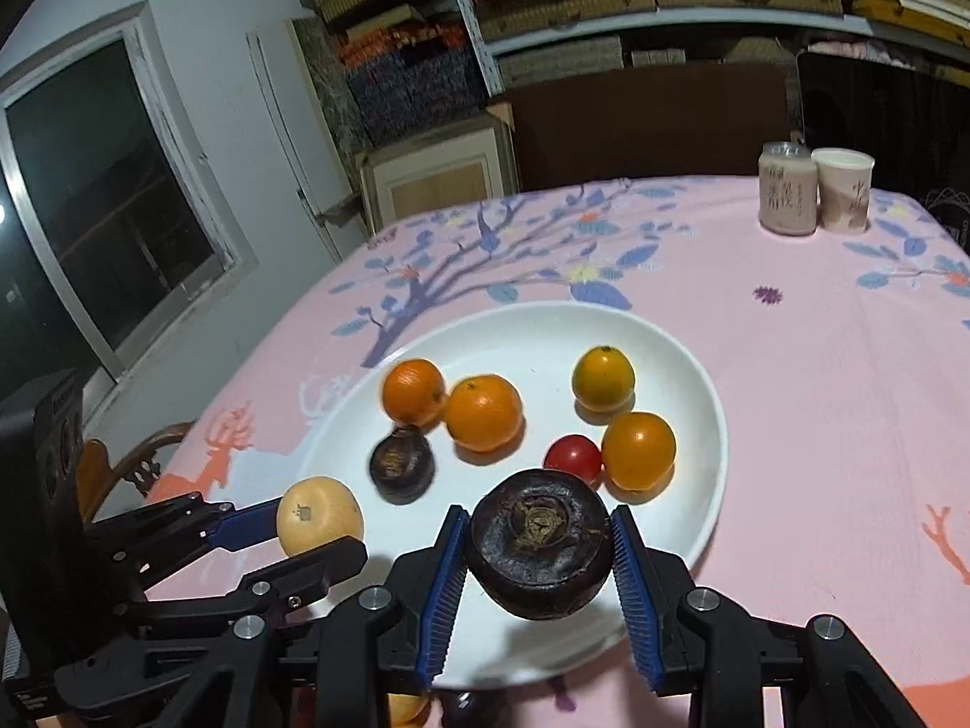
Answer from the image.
Is it accurate to tell a viewer of this photo that the pale yellow round fruit at <317, 511> sits on the right side of the red tomato at <575, 454>?
a) yes
b) no
=> b) no
Which way should the camera turn, left or right, for the pale yellow round fruit at <317, 511> to still be visible after whatever is at the centre of the current view has left the frame?
a) right
b) left
=> b) left
